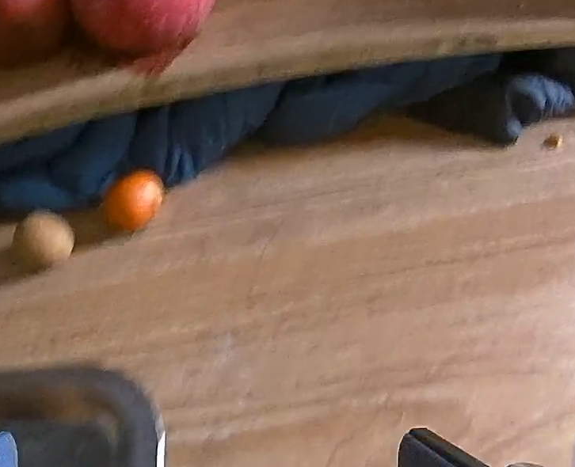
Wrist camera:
How far off is the spot at pixel (378,154) from whoever took this picture?
1: 31.8 centimetres
2: 53.6 centimetres
3: 90.1 centimetres
1: 31.8 centimetres
In this picture, how far from the camera is the spot at pixel (55,142)?
1: 17.3 centimetres
2: 10.5 centimetres
3: 28.5 centimetres
3: 28.5 centimetres
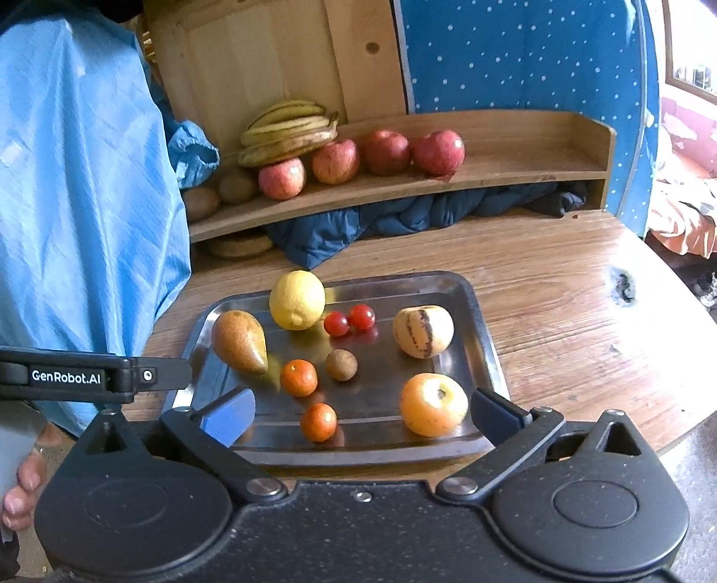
How far off is the spot at pixel (533,49) from whoever took this picture?
1: 4.5 centimetres
2: 17.8 centimetres
3: 9.0 centimetres
4: 35.5 centimetres
4: 35.5 centimetres
In this picture, how far from the camera is the spot at pixel (291,36)?
1: 19.4 centimetres
2: 35.2 centimetres
3: 64.2 centimetres
2: 35.2 centimetres
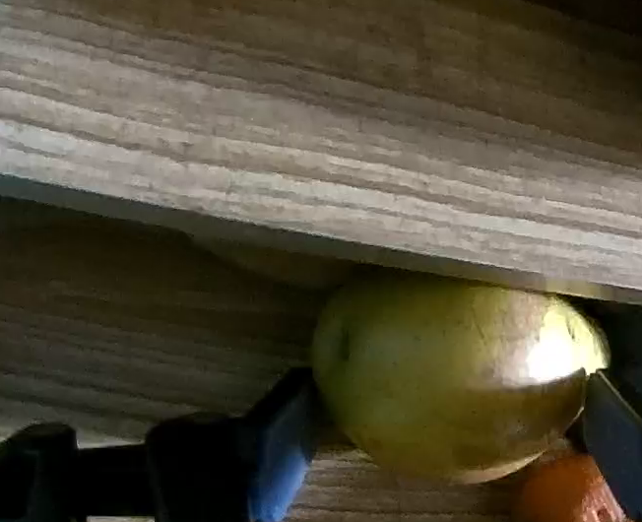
How far off is the spot at pixel (453,221) from whoever took this picture?
1: 12.4 centimetres
2: 8.0 centimetres
1: 12.4 centimetres
In this picture, how far from the camera is the spot at pixel (617,164)?
1: 13.6 centimetres
2: 7.9 centimetres
1: 13.6 centimetres
